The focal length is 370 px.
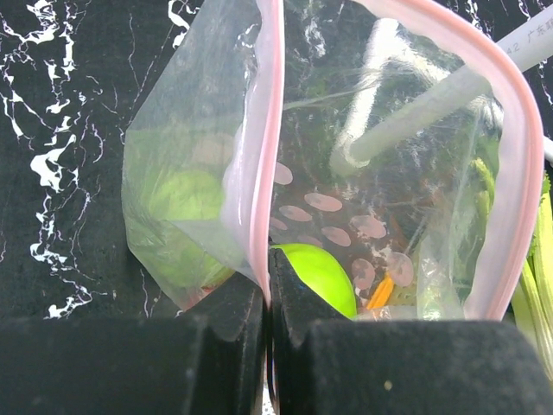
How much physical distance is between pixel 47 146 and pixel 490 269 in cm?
37.5

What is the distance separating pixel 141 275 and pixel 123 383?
34.3 cm

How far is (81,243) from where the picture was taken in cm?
33.8

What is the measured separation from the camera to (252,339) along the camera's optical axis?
0.072 metres

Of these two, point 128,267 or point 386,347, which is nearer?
point 386,347

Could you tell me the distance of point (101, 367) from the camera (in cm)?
3.1

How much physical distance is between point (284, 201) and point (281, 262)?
6.6 centimetres

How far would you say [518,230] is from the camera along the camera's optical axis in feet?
0.294

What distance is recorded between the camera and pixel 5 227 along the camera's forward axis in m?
0.321

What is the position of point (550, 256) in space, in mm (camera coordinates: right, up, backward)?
(297, -53, -402)

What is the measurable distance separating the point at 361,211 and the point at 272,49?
112 millimetres

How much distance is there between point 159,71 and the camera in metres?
0.401

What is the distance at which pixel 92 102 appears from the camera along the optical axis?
370mm

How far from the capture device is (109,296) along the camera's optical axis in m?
0.336

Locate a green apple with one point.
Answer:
(320, 272)

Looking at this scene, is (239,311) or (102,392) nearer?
(102,392)

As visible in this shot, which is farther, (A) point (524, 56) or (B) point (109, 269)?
(B) point (109, 269)

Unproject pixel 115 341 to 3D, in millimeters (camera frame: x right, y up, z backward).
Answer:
(-14, -12, -32)
